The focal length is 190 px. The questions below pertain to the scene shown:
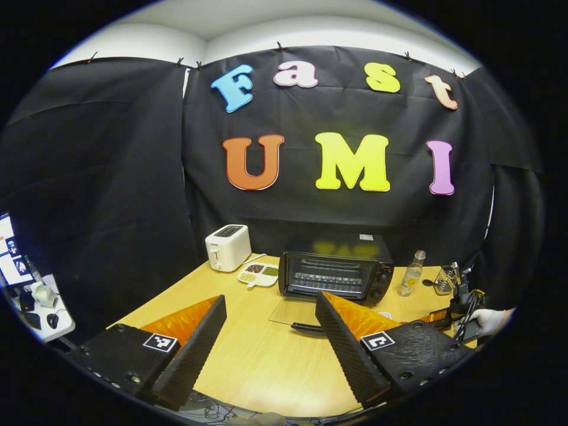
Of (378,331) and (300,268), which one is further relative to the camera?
(300,268)

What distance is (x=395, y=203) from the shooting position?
738mm

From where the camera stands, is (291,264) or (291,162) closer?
(291,264)

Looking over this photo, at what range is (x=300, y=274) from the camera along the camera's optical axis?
617 millimetres

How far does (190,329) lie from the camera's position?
80 millimetres

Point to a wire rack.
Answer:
[445, 280]

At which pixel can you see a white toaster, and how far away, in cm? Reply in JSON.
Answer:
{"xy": [229, 247], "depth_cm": 65.4}

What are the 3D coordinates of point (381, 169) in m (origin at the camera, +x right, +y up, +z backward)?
(0.428, 0.216, -0.731)

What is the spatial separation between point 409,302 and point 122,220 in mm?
1135

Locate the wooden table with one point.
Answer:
[263, 360]

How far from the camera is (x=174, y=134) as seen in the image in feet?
2.414

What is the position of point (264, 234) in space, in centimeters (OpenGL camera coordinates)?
(-9.2, -11.8, -89.5)

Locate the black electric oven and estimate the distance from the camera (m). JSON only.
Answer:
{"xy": [336, 274], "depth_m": 0.608}

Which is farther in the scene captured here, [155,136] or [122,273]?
[155,136]

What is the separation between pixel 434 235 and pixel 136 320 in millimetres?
1272

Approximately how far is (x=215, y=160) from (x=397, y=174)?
2.787 feet

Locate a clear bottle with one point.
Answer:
(412,273)

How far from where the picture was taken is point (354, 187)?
775mm

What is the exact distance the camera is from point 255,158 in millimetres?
832

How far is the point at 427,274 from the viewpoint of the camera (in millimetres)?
577

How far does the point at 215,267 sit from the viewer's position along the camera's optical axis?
66.9 cm

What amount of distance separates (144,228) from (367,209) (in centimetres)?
99.7
